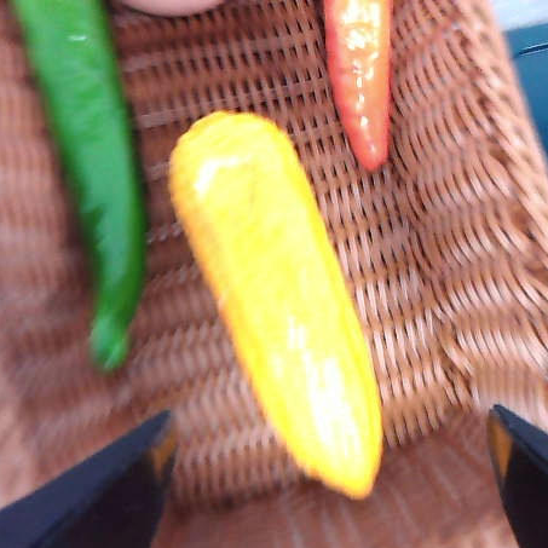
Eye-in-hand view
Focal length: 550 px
Question: On screen, must the green pepper move down or up to reach the corn?
Answer: down

Question: right or left: where does the green pepper have to go to get to the carrot?
Answer: right

Question: width of the corn more than 2.9 cm? Write 1 for yes and 0 for no.
Answer: 1

Question: If you use the corn as a reference, is the green pepper on the left or the right in the photo?
Answer: left

Question: Looking at the frame, which way is the corn from the carrot, up or down?
Answer: down

